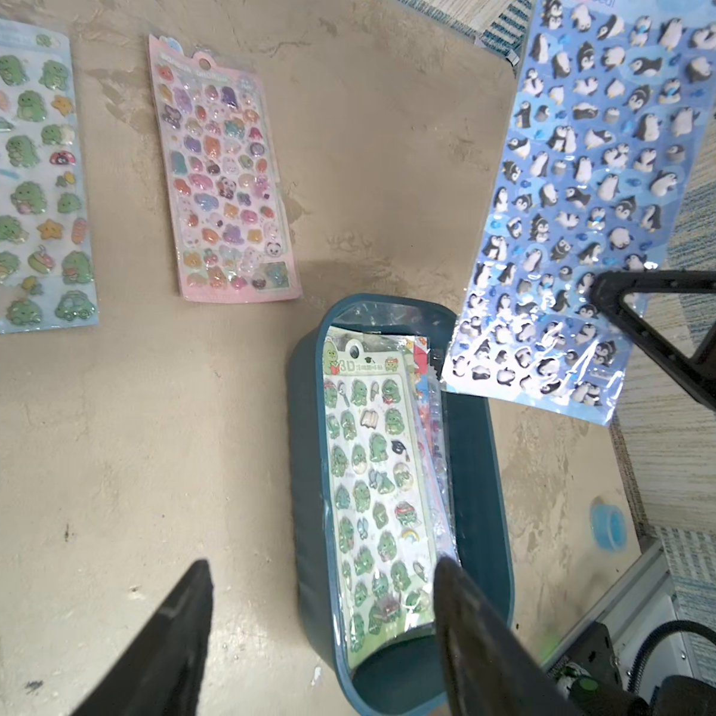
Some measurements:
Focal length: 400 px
- Say whether the arm needs to shift left or right to align with the teal storage box near (398, 682).
A: left
B: right
- B: right
- how should u move the fingers to reach the blue penguin sticker sheet near (625, 63) (side, height, depth)
A: right by 151 millimetres; up by 117 millimetres; forward by 177 millimetres
B: left by 151 millimetres; down by 117 millimetres; forward by 177 millimetres
C: left by 151 millimetres; up by 117 millimetres; forward by 177 millimetres
D: right by 151 millimetres; down by 117 millimetres; forward by 177 millimetres
- A: right by 151 millimetres; up by 117 millimetres; forward by 177 millimetres
- what's the forward distance to the teal storage box near (398, 682) from the fingertips along the gripper's axis
A: 73 millimetres
B: 37 millimetres
- A: 73 millimetres
- What vertical correction in the tool frame aligns the tool tip with the teal storage box near (398, 682)?
A: up by 202 millimetres
B: down by 202 millimetres
- B: down by 202 millimetres
